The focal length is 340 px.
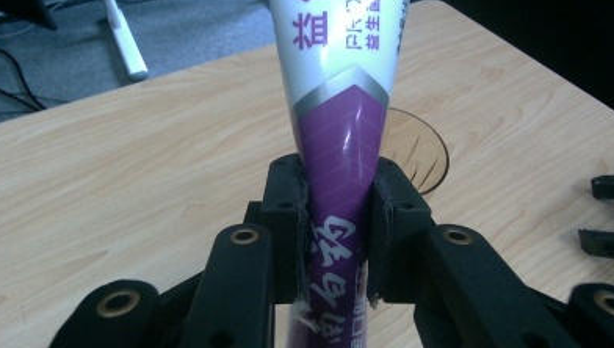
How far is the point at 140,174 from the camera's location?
31.5cm

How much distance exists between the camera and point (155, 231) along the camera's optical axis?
0.282m

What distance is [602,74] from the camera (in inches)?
36.47

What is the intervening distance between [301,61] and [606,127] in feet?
1.572

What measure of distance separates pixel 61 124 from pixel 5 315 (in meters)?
0.190

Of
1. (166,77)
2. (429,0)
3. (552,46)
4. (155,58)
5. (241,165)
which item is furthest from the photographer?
(155,58)

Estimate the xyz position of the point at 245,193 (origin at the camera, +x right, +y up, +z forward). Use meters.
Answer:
(-0.057, -0.018, 0.311)

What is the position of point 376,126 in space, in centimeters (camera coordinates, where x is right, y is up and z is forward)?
(1.7, 1.2, 8.3)

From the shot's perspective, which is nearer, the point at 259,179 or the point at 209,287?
the point at 209,287

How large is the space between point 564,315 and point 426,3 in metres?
0.585

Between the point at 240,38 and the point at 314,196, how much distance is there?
1478 millimetres

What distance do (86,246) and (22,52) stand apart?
1489mm

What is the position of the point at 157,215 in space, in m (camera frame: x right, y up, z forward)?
(-0.130, -0.036, 0.291)

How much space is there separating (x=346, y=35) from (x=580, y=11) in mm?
1164

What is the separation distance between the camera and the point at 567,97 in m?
0.430

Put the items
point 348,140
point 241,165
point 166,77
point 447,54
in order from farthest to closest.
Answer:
point 447,54 → point 166,77 → point 241,165 → point 348,140

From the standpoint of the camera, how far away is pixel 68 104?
35.9 centimetres

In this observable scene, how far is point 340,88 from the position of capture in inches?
3.15

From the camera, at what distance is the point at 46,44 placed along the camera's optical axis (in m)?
1.333

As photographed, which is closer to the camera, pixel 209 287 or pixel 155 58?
pixel 209 287

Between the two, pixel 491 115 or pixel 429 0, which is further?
pixel 429 0

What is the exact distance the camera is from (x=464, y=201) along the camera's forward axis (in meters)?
0.326

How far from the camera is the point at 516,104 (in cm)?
41.5
